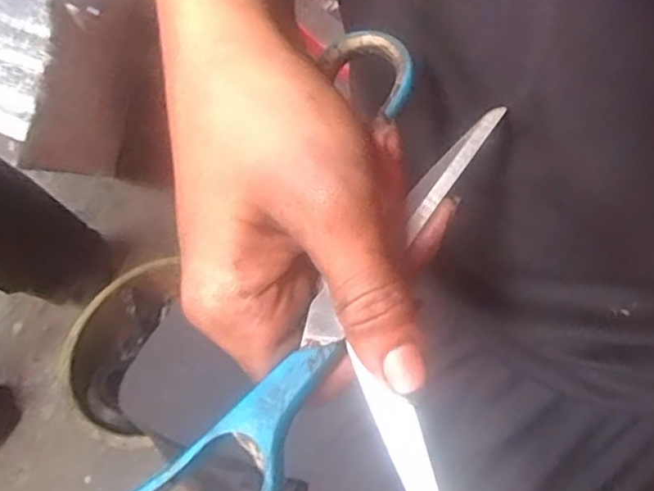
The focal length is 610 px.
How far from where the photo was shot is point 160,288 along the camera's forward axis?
1.205 meters

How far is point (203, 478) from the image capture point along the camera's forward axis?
785mm

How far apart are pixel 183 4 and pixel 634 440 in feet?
0.925

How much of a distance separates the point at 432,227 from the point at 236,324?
0.072 metres

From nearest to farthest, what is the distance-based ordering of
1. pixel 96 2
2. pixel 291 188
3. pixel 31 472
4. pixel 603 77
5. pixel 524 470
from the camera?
pixel 291 188 → pixel 603 77 → pixel 524 470 → pixel 96 2 → pixel 31 472

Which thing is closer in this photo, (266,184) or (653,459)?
(266,184)

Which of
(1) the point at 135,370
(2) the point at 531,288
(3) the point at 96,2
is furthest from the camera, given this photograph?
(3) the point at 96,2

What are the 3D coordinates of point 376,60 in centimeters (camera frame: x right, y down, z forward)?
(2.2, -7.8, 25.4)

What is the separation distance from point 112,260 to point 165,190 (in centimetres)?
21.0

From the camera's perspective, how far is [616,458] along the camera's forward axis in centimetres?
30.2

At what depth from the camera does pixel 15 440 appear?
4.029 feet

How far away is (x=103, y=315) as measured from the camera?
45.41 inches

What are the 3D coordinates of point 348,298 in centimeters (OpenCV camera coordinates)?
(0.8, 1.5, 18.4)

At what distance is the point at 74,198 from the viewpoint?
1.431 metres

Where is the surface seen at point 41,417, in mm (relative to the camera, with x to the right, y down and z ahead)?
(-488, 302, 1242)

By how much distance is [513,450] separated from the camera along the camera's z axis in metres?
0.315

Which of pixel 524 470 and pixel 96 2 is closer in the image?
pixel 524 470

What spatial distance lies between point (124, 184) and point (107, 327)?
41.8cm

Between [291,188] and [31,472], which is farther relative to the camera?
[31,472]

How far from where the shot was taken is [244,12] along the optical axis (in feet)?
0.634

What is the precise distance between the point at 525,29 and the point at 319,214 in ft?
0.345

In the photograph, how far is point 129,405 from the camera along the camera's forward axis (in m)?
0.634

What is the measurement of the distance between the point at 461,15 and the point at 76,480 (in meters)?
1.158
